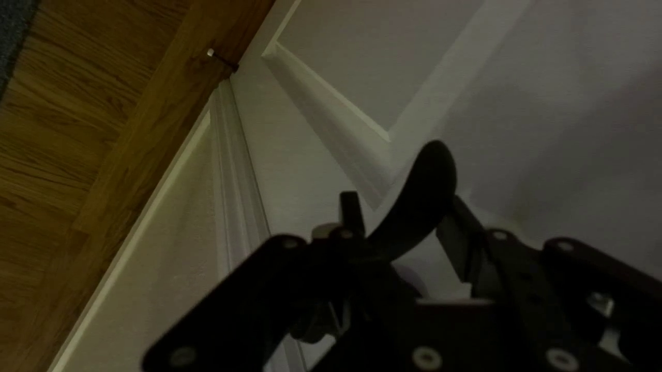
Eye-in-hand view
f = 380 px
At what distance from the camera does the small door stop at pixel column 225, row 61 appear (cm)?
95.0cm

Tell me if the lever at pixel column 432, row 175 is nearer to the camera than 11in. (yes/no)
Yes

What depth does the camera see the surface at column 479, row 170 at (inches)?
8.4in

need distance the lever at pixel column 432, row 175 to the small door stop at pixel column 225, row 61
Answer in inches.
35.6in

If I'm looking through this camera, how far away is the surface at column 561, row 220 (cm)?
16.7cm

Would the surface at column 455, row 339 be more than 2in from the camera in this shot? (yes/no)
Yes

